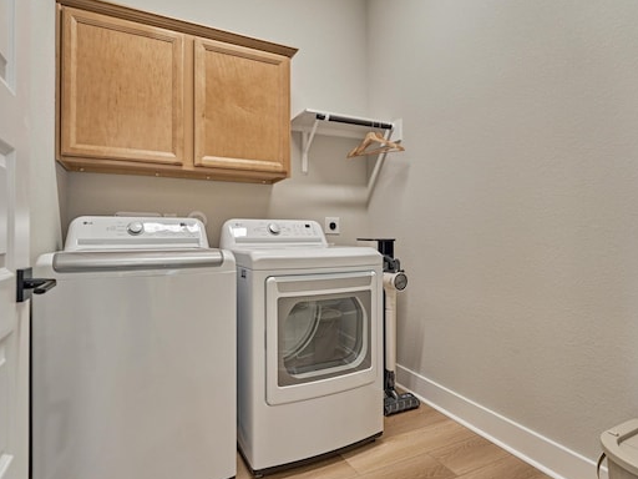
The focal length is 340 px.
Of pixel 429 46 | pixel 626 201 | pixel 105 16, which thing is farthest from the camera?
pixel 429 46

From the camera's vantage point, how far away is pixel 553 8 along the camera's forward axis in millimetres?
1515

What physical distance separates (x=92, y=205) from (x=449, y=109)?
6.91ft

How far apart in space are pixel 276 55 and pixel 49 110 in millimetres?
1226

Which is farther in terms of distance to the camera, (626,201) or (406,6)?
(406,6)

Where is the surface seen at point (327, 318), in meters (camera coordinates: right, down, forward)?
(0.03, 0.38, 1.68)

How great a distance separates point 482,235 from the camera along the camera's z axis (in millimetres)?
1828

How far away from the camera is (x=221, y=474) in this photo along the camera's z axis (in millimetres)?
1358

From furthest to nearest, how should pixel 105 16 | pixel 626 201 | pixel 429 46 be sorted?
pixel 429 46 → pixel 105 16 → pixel 626 201

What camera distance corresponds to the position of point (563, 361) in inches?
59.4

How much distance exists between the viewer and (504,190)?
173cm

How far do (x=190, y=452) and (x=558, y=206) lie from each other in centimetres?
179

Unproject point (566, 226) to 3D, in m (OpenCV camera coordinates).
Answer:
(1.01, -0.06, 1.49)

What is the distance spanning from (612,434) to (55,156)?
2.38 meters

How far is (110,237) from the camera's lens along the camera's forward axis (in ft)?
5.17

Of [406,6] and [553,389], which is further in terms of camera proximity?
[406,6]

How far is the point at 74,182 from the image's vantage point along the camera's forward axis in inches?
71.0

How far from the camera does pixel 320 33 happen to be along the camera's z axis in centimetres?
252

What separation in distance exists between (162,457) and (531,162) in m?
1.96

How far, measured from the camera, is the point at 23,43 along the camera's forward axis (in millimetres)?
699

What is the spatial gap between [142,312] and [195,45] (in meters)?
1.42

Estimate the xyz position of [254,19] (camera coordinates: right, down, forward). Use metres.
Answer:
(-0.45, -1.50, 2.27)

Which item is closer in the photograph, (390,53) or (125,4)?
(125,4)
